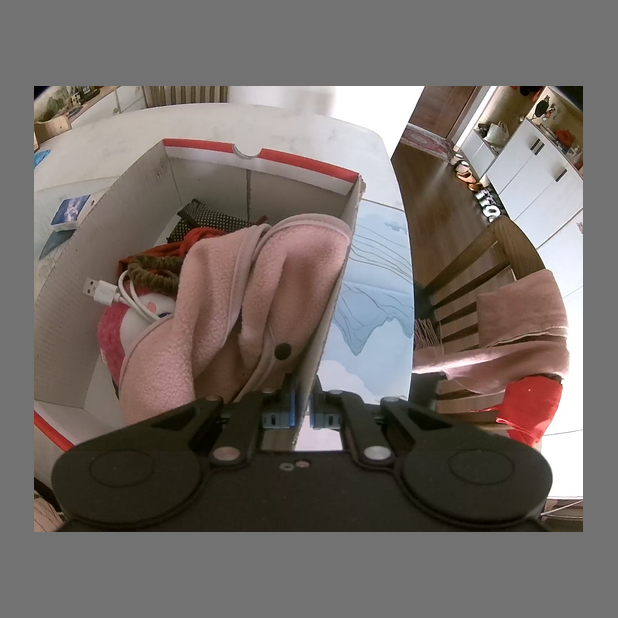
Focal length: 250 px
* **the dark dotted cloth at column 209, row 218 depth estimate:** 22.8 cm
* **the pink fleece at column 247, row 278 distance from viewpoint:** 14.4 cm
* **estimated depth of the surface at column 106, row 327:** 14.5 cm
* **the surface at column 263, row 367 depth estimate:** 15.8 cm
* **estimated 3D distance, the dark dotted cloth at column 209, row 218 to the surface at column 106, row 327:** 14.3 cm
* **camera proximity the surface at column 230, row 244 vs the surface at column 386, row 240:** The surface at column 230, row 244
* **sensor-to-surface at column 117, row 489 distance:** 3.5 cm
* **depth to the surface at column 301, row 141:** 37.3 cm
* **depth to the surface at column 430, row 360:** 52.3 cm
